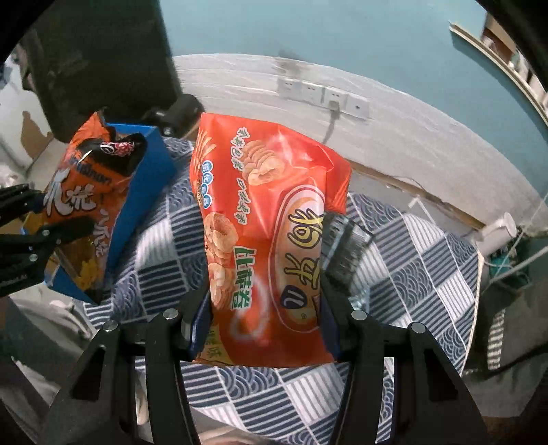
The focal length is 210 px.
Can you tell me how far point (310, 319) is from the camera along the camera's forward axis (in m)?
0.090

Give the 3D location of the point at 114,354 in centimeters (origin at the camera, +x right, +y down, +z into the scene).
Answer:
(-5.0, 4.4, 4.7)

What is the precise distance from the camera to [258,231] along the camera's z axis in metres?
0.092

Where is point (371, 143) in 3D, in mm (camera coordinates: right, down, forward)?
(382, -285, 657)

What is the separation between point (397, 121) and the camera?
0.530 meters

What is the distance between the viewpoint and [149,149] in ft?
0.890

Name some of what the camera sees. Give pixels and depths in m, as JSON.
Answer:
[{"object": "red-orange chip bag", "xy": [263, 233], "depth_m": 0.092}, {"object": "box", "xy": [144, 191], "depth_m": 0.294}]

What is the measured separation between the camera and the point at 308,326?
89mm

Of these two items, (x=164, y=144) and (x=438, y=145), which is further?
(x=438, y=145)

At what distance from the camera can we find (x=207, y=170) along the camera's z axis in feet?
0.298

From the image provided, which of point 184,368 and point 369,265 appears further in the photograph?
point 369,265

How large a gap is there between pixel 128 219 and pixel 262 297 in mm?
286

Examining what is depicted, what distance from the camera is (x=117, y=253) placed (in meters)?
0.273

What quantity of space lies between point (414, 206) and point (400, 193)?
3.33 inches

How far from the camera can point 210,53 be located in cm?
56.8

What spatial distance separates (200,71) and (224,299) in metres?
0.881

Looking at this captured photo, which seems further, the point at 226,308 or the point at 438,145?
the point at 438,145

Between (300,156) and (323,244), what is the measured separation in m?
0.191
